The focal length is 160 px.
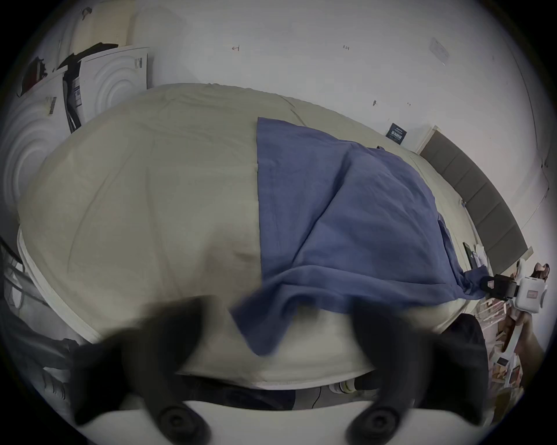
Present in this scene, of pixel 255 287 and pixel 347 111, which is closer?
pixel 255 287

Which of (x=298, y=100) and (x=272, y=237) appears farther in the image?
(x=298, y=100)

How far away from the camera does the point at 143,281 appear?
11.2 centimetres

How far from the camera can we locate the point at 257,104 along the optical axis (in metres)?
0.49

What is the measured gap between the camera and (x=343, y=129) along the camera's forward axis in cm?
60.7

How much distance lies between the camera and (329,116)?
700mm

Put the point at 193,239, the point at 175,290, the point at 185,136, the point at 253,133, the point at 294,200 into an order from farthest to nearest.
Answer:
the point at 253,133 → the point at 185,136 → the point at 294,200 → the point at 193,239 → the point at 175,290

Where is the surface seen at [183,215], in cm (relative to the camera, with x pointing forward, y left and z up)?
(16.5, 10.6, 0.9)

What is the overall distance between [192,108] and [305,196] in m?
0.42

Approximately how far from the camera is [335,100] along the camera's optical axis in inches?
33.46

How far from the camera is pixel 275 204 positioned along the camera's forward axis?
0.667 ft

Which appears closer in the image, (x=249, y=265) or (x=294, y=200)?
(x=249, y=265)

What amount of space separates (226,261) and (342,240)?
4.85 inches

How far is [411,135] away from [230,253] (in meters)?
1.56

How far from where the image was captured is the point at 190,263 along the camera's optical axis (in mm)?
139

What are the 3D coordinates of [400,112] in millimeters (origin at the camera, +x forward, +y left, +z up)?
(817, -901, 823)

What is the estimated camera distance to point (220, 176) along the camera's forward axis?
0.22 m

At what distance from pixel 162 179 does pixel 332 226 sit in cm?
22.7

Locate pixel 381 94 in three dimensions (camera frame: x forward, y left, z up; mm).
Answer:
(751, -702, 884)

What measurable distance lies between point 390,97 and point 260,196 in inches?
50.72

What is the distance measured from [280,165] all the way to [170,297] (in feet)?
0.76

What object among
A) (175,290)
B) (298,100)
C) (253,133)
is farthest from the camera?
(298,100)

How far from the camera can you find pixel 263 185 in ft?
0.73
